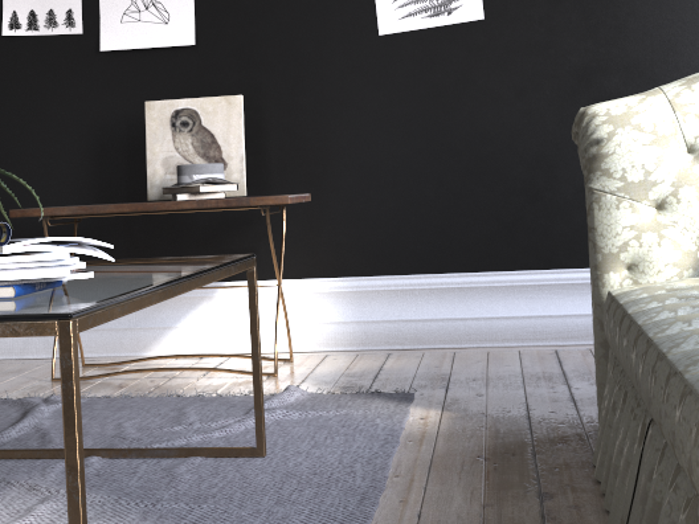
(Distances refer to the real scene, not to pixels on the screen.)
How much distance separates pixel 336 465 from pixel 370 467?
96mm

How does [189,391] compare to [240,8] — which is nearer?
[189,391]

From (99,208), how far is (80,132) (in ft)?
3.12

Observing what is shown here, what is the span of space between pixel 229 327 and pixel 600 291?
7.86 feet

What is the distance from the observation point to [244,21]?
528 cm

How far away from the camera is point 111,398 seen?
4.27 meters

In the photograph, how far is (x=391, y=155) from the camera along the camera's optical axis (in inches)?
207

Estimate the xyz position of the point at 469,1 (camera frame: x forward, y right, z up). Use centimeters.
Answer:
(516, 53, 115)

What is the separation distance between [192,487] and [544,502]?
859mm

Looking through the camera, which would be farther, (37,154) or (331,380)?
(37,154)

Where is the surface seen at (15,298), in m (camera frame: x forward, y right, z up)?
(2.12, -0.61, -0.07)

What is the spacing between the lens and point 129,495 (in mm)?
2894

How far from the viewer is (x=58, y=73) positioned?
5.41 m

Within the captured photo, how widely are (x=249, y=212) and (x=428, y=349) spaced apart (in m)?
1.01

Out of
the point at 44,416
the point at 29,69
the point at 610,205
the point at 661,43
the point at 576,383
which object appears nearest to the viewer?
the point at 610,205

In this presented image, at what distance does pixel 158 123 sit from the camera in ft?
16.6

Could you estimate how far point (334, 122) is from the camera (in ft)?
17.3

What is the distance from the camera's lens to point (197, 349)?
5.38m

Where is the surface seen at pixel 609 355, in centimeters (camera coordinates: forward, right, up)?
(327, 70, -25)

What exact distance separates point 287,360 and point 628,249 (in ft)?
6.74

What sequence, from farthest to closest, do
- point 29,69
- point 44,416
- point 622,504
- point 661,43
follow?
point 29,69 → point 661,43 → point 44,416 → point 622,504

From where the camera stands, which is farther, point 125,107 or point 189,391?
point 125,107

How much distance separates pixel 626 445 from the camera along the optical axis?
2.50 m
